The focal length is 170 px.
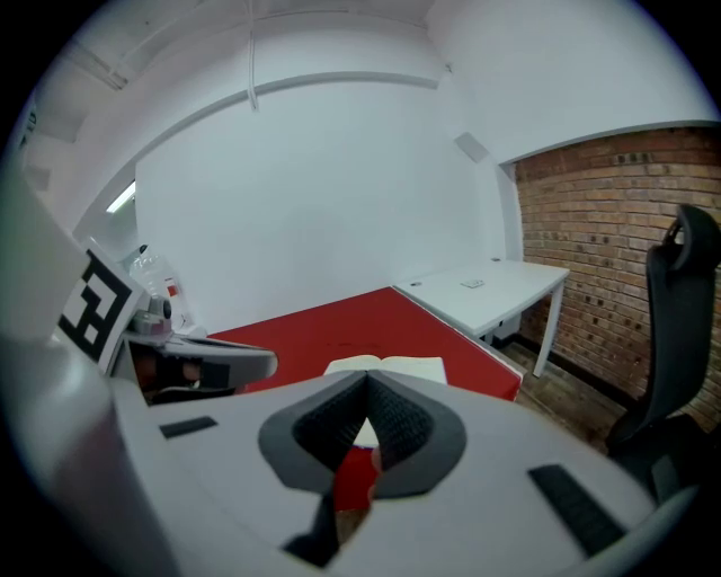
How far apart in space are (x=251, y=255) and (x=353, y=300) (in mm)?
597

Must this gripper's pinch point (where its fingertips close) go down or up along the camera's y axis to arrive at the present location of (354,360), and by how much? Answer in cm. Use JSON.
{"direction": "down", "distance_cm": 13.8}

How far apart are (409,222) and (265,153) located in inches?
35.26

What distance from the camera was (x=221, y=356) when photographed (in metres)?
0.100

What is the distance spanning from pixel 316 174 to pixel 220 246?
648 mm

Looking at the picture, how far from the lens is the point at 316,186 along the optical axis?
79.3cm

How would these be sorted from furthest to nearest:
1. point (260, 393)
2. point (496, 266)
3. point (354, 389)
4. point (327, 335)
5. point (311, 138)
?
point (496, 266) > point (311, 138) > point (327, 335) > point (354, 389) > point (260, 393)

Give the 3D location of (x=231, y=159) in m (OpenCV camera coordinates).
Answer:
(-0.735, -0.705, 0.660)

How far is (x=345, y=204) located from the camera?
33.19 inches

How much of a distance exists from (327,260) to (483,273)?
866mm

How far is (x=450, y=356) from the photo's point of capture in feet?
1.205

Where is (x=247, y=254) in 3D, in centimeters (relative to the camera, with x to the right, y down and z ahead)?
(-62.4, -17.5, 79.0)

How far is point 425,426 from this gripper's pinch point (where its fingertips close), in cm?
6.1

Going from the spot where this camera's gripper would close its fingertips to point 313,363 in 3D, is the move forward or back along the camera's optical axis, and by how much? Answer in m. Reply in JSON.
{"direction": "forward", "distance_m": 0.352}

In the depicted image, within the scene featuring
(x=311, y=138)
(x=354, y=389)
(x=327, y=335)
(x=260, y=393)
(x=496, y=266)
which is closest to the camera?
(x=260, y=393)

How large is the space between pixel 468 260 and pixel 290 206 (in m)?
1.158

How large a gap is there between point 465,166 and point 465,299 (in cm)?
98.3

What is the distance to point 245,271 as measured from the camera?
80.4cm

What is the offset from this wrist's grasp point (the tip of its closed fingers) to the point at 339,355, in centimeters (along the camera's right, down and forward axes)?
(-6.7, 14.7, 36.7)

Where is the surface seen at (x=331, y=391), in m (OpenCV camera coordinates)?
(-0.016, 0.051, 0.074)

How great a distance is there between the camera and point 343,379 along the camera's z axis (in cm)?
9.2

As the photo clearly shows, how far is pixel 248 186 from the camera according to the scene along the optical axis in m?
0.719

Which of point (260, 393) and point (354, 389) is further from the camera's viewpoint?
point (354, 389)

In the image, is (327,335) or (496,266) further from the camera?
(496,266)

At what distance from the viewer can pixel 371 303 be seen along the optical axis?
0.798 m

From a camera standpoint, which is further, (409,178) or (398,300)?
(409,178)

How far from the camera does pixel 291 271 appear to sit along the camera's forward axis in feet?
2.810
